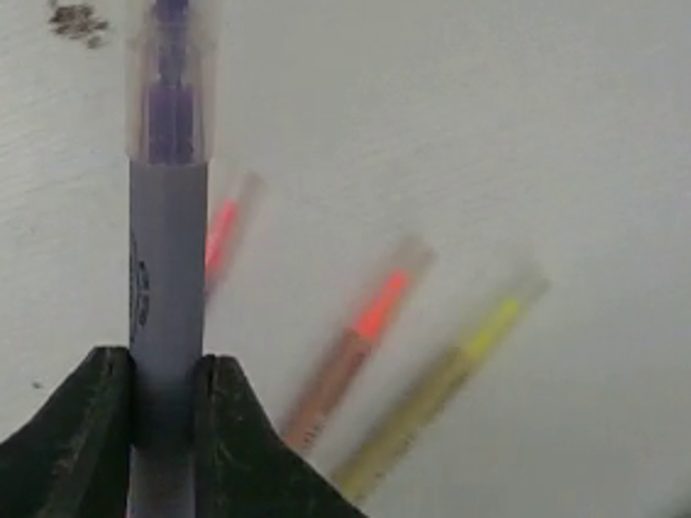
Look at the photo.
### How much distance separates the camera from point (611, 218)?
0.350 m.

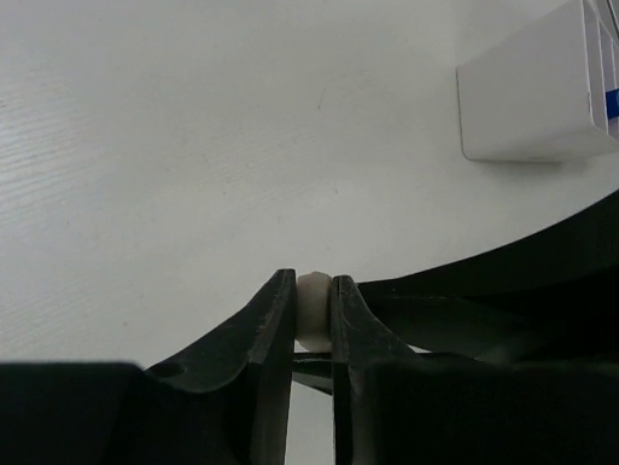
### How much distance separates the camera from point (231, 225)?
0.347 m.

